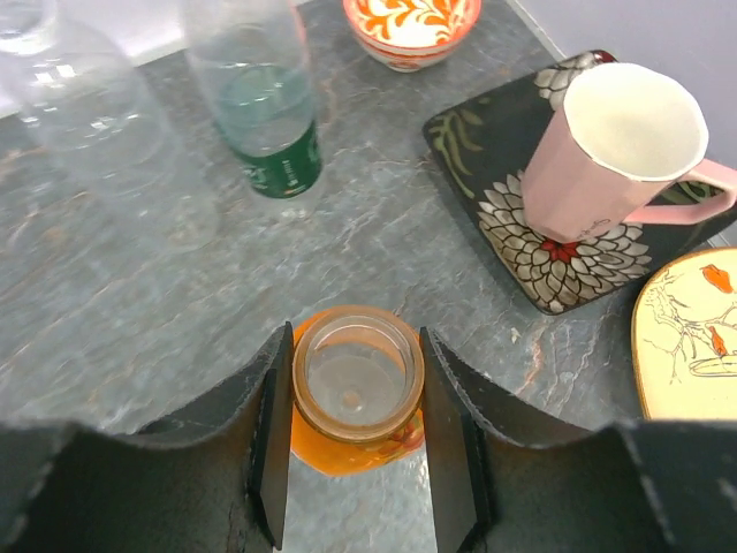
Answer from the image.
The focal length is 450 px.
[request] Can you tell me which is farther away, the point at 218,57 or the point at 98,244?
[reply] the point at 98,244
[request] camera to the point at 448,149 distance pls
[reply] 37 cm
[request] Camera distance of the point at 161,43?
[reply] 43 cm
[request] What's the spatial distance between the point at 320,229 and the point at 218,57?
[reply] 17 cm
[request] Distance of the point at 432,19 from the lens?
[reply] 42 cm
